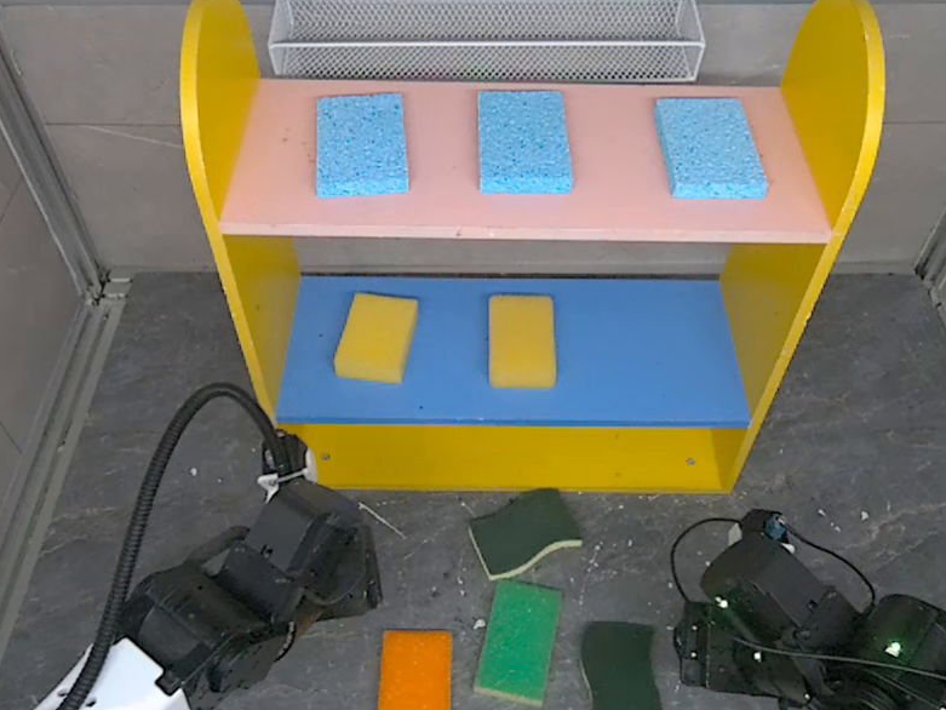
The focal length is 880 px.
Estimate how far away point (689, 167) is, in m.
0.725
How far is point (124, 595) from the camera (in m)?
0.512
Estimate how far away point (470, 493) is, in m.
1.004
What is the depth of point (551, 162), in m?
0.726
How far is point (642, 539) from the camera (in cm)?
97.4
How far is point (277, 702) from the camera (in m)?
0.861
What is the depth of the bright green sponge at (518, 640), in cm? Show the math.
Real size ≈ 11.5 cm
Opposite edges: (506, 698), (531, 583)
Apparent size = √((531 − 506)² + (698 − 583)²) = 118 px
Distance from the camera = focal length × real size / apparent size = 880 × 11.5 / 118 = 85.8 cm
